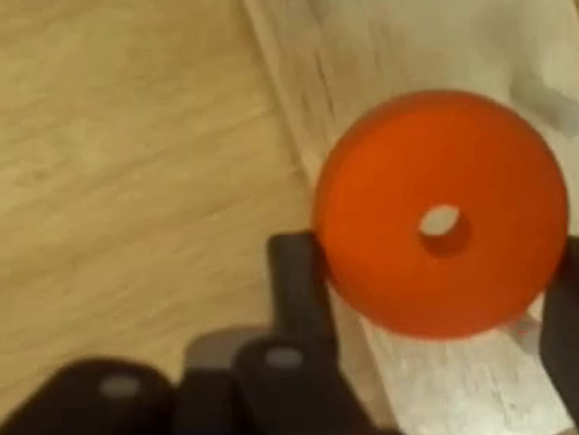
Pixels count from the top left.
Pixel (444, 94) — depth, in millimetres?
roughly 165 millimetres
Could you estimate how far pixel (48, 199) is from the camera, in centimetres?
roughly 19.7 centimetres
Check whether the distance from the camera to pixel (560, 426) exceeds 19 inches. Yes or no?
no
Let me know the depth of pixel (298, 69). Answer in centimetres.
roughly 18.7 centimetres
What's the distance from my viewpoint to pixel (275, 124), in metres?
roughly 0.201 metres
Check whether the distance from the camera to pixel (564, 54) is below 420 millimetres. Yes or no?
yes
